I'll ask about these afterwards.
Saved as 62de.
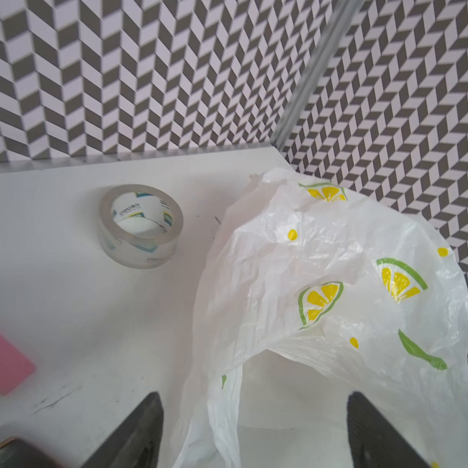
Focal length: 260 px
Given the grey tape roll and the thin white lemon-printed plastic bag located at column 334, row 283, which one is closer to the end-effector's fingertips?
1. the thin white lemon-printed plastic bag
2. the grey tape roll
1. the thin white lemon-printed plastic bag
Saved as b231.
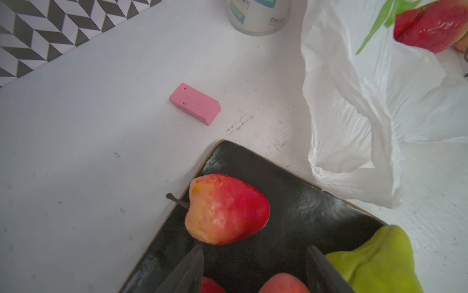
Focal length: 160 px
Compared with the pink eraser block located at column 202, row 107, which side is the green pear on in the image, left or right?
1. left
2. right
2. right
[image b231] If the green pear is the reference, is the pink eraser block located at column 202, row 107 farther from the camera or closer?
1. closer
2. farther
2. farther
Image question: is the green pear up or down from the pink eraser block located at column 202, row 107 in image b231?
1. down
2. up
1. down
